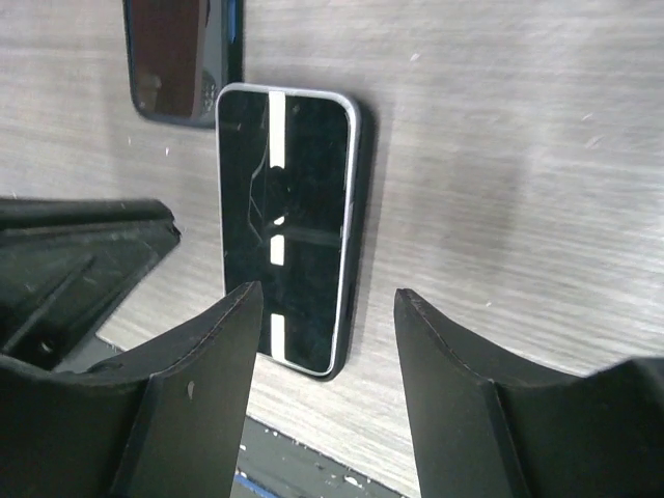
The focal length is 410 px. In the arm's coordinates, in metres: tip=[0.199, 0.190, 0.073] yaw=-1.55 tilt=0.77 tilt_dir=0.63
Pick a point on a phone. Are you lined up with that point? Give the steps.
Phone: at (294, 149)
Spot straight below the gripper: (386, 257)
Error right in the picture: about -0.041 m
Error up in the picture: about 0.051 m
Picture right, in the arm's axes = (cos(yaw), sin(yaw)) = (cos(-1.55), sin(-1.55)) = (0.021, -1.000)
Picture up, in the arm's axes = (-sin(yaw), cos(yaw)) = (1.000, 0.021)
Move = error right * picture right + error up * picture up = -0.041 * (0.021, -1.000) + 0.051 * (1.000, 0.021) = (0.050, 0.042) m
New position = tip + move = (0.199, 0.190) + (0.050, 0.042) = (0.249, 0.232) m
Length of the move = sqrt(0.050^2 + 0.042^2) = 0.065 m
Lined up (within 0.02 m)? 0.065 >= 0.02, so no
